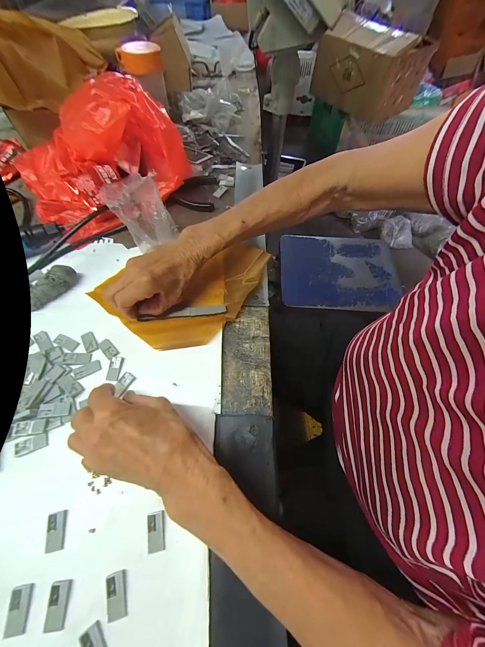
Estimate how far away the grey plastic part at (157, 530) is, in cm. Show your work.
Opposite edges: (156, 512), (156, 553)
Real span ≈ 3.6 cm
Span in pixels = 553 - 512 = 41 px
Focal length ≈ 250 px
Depth = focal length × real span / span in pixels = 250 × 3.6 / 41 = 22.0 cm
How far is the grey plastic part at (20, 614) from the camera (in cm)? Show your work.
Opposite edges: (23, 584), (13, 637)
Real span ≈ 4.1 cm
Span in pixels = √((23 - 13)² + (637 - 584)²) = 54 px
Depth = focal length × real span / span in pixels = 250 × 4.1 / 54 = 19.0 cm
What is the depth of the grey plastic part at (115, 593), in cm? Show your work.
Opposite edges: (116, 572), (117, 620)
Real span ≈ 3.8 cm
Span in pixels = √((117 - 116)² + (620 - 572)²) = 48 px
Depth = focal length × real span / span in pixels = 250 × 3.8 / 48 = 19.8 cm
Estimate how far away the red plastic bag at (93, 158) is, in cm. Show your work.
Opposite edges: (35, 210), (177, 127)
Real span ≈ 26.0 cm
Span in pixels = √((177 - 35)² + (210 - 127)²) = 164 px
Depth = focal length × real span / span in pixels = 250 × 26.0 / 164 = 39.6 cm
